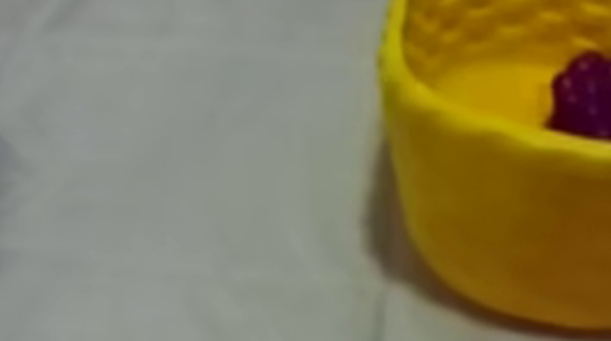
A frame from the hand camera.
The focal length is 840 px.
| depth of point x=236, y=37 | 49.7 centimetres. |
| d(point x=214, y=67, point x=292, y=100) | 5.4 centimetres. |
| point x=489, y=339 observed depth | 33.1 centimetres. |
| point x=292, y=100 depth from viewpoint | 45.0 centimetres. |
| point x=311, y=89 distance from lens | 45.7 centimetres. |
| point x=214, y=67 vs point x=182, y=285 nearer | Point x=182, y=285. |
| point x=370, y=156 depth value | 41.6 centimetres. |
